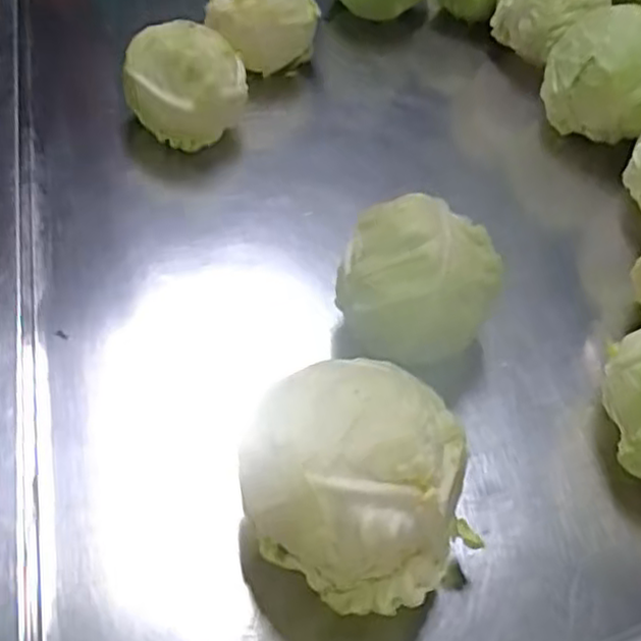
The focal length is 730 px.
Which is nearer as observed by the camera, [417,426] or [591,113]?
[417,426]

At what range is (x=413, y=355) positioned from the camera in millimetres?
491

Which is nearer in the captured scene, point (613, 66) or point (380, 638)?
point (380, 638)

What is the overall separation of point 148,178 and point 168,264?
0.11 m

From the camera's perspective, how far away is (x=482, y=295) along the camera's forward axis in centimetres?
49.1

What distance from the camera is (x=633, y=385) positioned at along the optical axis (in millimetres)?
467

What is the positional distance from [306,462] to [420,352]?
15.5cm

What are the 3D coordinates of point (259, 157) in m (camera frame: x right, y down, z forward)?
(-0.056, -0.148, 0.650)

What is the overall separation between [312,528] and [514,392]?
0.23 m

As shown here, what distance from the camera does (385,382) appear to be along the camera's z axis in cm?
38.5

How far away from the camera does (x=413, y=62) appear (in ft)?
2.69

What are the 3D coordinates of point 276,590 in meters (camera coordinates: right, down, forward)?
(-0.027, 0.165, 0.462)

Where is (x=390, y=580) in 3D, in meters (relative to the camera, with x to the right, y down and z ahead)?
(0.036, 0.132, 0.386)

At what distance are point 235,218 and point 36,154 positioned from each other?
0.18m

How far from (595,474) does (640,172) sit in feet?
0.88

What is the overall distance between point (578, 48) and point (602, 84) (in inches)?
1.94

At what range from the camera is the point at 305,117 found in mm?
685

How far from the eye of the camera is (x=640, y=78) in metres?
0.63

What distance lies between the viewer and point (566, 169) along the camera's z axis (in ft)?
2.43

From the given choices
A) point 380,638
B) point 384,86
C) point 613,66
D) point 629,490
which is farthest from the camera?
point 384,86

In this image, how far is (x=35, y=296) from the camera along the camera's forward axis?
0.55 metres

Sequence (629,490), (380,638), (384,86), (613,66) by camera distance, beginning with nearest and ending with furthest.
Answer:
(380,638)
(629,490)
(613,66)
(384,86)

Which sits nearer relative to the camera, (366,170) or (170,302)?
(170,302)
